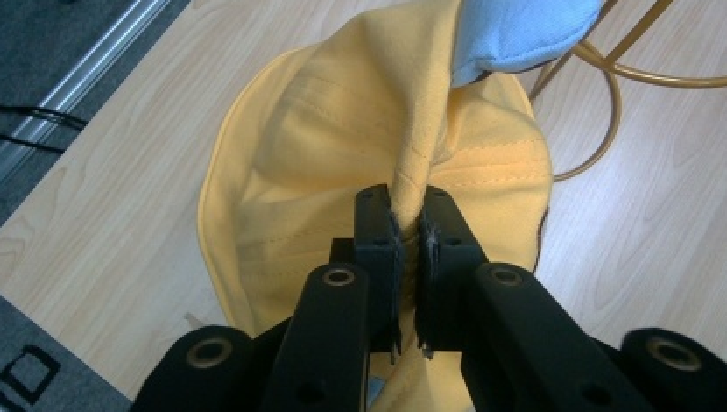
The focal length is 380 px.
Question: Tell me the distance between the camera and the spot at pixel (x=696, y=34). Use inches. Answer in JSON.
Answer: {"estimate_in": 14.1}

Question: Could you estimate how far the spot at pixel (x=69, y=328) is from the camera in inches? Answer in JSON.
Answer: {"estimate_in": 12.9}

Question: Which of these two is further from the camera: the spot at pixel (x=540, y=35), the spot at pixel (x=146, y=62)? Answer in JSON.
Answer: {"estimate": "spot at pixel (x=146, y=62)"}

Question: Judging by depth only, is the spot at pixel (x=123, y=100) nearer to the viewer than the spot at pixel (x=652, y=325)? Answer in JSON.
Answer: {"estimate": false}

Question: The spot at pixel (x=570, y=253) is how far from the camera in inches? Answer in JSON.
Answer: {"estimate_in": 12.8}

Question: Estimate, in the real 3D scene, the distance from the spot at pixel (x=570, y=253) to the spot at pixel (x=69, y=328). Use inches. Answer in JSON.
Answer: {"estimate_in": 17.2}

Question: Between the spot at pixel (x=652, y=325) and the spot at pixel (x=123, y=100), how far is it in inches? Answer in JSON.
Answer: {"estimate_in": 20.3}

